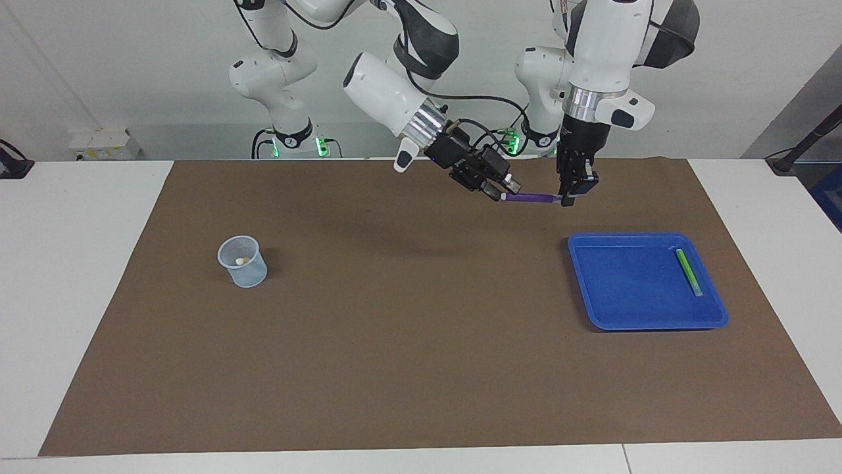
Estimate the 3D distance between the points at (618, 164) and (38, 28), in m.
2.092
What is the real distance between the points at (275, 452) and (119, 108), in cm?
173.8
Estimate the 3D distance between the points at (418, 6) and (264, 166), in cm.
73.9
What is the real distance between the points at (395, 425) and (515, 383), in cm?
26.5
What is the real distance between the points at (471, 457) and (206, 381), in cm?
56.7
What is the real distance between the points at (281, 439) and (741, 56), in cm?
219.1
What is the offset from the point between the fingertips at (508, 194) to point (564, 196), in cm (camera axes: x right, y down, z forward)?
10.1, 0.4, -0.7
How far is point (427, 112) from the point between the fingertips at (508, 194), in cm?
21.4
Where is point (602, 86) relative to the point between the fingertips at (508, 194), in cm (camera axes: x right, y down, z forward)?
9.6, -13.5, -17.5
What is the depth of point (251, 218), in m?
1.101
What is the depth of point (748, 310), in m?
0.971
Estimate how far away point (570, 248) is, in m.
1.036
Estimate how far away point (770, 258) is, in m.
1.067
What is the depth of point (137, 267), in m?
0.999
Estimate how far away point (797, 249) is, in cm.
108.4
